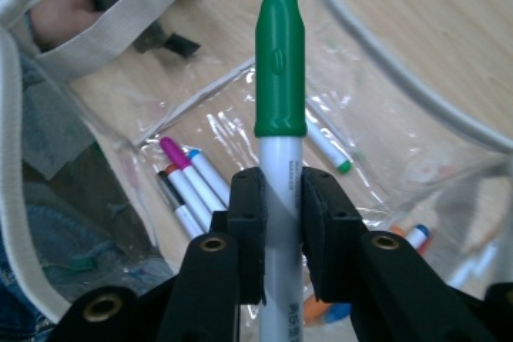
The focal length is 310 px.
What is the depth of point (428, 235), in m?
0.30
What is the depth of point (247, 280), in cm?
8.0
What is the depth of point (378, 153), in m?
0.34
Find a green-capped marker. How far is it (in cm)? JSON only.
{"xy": [280, 79], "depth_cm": 10.4}
